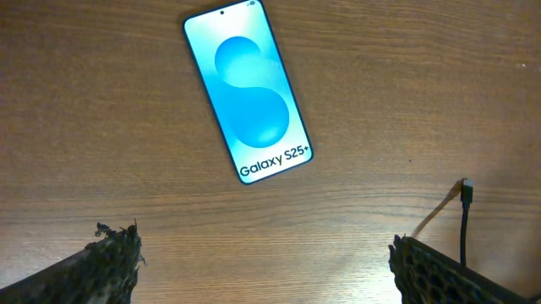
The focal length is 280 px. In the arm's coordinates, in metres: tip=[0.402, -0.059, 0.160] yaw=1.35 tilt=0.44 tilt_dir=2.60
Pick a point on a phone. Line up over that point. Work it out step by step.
Phone: pixel (228, 32)
Where the gripper would land: (244, 182)
Gap right in the picture ≈ -0.015 m
Gap up in the picture ≈ 0.135 m
Picture right, in the arm's axes = (cos(yaw), sin(yaw)) = (cos(1.35), sin(1.35)) = (0.219, 0.976)
Picture up, in the arm's axes = (-sin(yaw), cos(yaw)) = (-0.976, 0.219)
Move = gap right × picture right + gap up × picture up = -0.015 × (0.219, 0.976) + 0.135 × (-0.976, 0.219) = (-0.135, 0.015) m
Target = tip + move = (0.402, -0.059) + (-0.135, 0.015) = (0.267, -0.044) m
Length of the move = √((-0.135)² + 0.015²) = 0.136 m
Lined up before moving (within 0.02 m)? 0.136 ≥ 0.02, so no
